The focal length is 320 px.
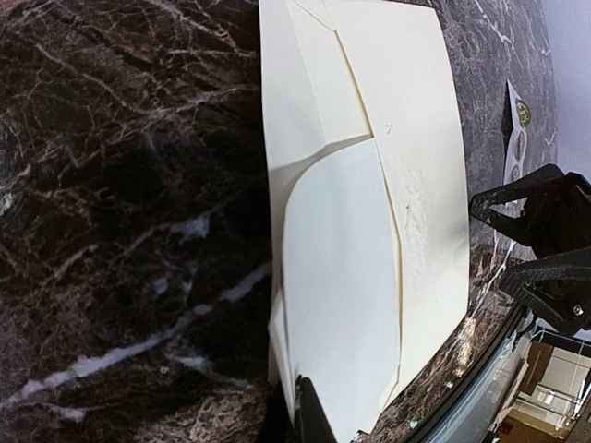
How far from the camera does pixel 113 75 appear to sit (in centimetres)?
6.5

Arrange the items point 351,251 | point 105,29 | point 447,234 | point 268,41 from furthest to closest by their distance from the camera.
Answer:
point 447,234, point 351,251, point 268,41, point 105,29

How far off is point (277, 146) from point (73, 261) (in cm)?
6.7

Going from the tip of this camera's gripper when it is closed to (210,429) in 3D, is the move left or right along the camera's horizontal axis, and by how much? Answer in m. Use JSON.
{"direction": "left", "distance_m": 0.031}

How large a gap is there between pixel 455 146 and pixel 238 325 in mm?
155

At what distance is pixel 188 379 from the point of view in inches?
3.58

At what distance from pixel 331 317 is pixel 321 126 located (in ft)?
0.235

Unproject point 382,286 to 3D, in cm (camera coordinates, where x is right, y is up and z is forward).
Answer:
(4.4, -2.9, 13.9)

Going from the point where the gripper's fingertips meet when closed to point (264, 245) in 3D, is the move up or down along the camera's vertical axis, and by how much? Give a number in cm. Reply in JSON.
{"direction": "up", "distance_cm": 4.7}

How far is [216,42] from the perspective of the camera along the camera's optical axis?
0.259ft

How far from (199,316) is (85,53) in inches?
3.14

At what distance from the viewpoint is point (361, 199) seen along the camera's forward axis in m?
0.121

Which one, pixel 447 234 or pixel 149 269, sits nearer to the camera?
pixel 149 269

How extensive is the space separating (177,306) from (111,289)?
2.0 cm

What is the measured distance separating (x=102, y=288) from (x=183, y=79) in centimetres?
5.9

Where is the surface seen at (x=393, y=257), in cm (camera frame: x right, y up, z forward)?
(4.9, -1.6, 14.1)

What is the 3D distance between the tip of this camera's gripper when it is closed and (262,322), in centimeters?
2.6

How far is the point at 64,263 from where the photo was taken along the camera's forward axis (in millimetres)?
65

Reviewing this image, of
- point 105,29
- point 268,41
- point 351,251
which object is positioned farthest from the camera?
point 351,251

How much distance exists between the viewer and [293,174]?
0.100 m

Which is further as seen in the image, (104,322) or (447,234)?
(447,234)

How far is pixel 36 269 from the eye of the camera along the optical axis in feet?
0.200

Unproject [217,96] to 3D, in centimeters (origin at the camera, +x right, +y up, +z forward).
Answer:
(-2.0, 3.5, 8.3)

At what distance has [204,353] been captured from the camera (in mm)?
93

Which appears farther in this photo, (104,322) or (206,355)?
(206,355)

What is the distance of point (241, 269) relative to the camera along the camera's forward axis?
0.317 ft

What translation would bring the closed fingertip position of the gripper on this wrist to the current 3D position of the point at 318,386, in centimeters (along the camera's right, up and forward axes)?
(1.0, -1.5, 2.9)
